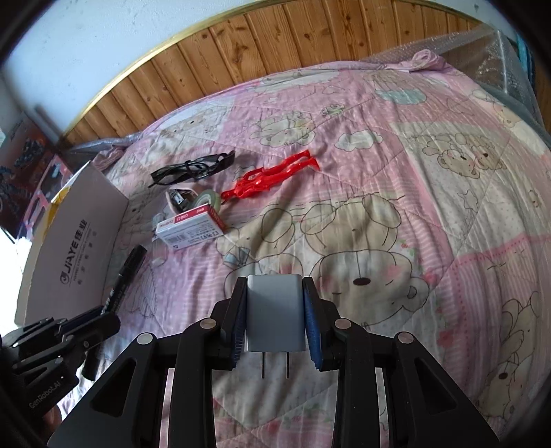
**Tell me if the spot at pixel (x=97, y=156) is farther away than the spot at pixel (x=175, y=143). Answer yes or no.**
Yes

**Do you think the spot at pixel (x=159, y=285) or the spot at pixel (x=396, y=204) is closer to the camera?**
spot at pixel (x=396, y=204)

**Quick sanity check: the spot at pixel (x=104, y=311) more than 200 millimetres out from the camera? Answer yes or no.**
No

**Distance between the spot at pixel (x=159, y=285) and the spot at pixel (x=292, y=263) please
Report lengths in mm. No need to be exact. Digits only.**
156

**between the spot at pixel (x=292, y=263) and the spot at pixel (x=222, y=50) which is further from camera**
spot at pixel (x=222, y=50)

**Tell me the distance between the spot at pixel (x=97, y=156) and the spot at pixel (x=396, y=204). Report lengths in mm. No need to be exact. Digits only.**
833

